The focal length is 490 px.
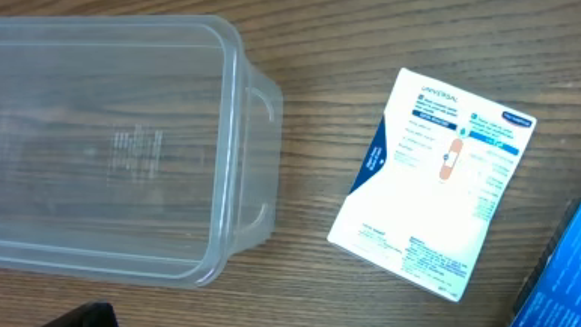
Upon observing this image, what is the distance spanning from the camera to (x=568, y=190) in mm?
272

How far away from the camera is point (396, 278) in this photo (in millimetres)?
302

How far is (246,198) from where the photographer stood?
0.300 metres

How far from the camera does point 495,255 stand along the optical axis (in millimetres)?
283

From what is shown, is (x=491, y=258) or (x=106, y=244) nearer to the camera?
(x=491, y=258)

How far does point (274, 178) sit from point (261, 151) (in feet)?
0.090

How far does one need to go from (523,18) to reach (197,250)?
0.261 meters

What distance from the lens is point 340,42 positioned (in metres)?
0.324

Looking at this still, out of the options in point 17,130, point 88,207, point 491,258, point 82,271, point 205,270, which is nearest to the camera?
point 205,270

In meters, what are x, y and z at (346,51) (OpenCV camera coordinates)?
(0.038, -0.074, 0.322)

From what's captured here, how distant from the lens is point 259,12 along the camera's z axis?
1.129 feet

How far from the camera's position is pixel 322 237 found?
319mm

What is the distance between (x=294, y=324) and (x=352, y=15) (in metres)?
0.207

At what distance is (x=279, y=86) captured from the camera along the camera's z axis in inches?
12.91

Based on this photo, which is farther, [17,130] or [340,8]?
[17,130]

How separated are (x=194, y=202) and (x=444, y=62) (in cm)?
19.4

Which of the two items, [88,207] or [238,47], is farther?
[88,207]

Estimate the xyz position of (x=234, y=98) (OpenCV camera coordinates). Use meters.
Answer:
(-0.026, -0.031, 0.239)

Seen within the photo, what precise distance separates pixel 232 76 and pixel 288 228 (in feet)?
0.412

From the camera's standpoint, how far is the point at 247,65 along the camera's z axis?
256mm

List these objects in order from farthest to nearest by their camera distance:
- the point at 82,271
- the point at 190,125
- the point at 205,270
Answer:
the point at 190,125 > the point at 82,271 > the point at 205,270

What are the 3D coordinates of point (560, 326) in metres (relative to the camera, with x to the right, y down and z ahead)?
(0.142, 0.086, 0.243)

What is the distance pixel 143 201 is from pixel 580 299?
0.939 feet
